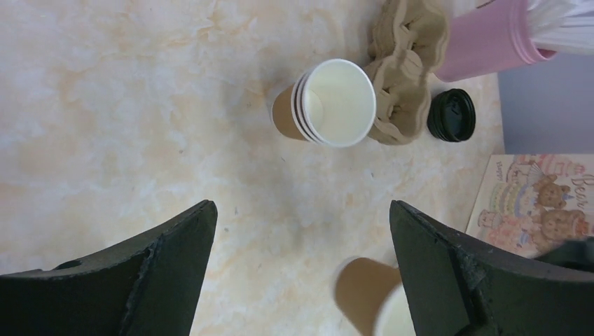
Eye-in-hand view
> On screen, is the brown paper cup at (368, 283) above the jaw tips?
no
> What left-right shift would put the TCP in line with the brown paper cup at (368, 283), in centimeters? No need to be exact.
right: 6
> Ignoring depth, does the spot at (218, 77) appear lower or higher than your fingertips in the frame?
higher
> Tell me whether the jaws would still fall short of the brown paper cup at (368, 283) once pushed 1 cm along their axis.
yes
